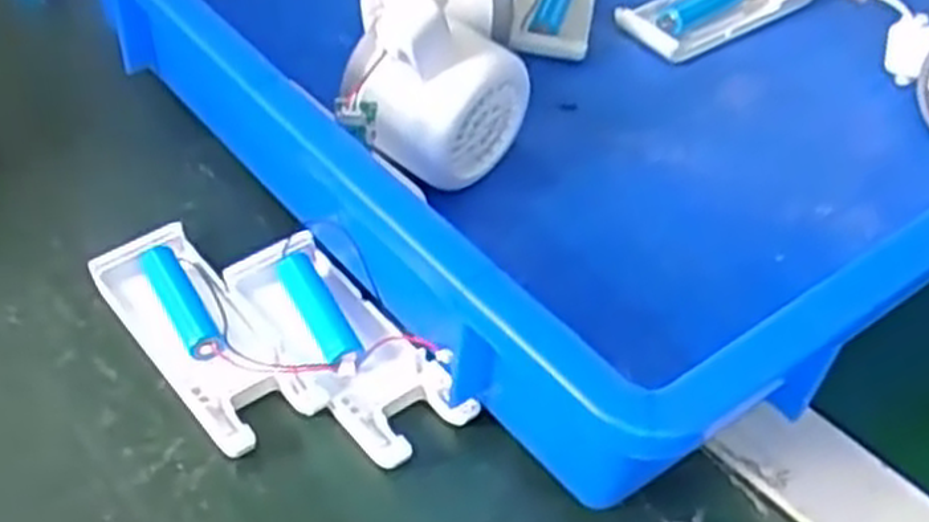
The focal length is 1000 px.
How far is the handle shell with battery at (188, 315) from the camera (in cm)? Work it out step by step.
Edge pixels: (113, 249), (255, 448)
Actual size ≈ 8.8 cm
Size in pixels = √((255 − 113)² + (448 − 249)²) = 244 px
Distance = focal length × actual size ÷ size in pixels = 1000 × 8.8 ÷ 244 = 36.1 cm
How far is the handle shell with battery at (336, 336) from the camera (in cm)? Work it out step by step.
Edge pixels: (244, 258), (410, 459)
Actual size ≈ 9.3 cm
Size in pixels = √((410 − 244)² + (459 − 258)²) = 261 px
Distance = focal length × actual size ÷ size in pixels = 1000 × 9.3 ÷ 261 = 35.6 cm
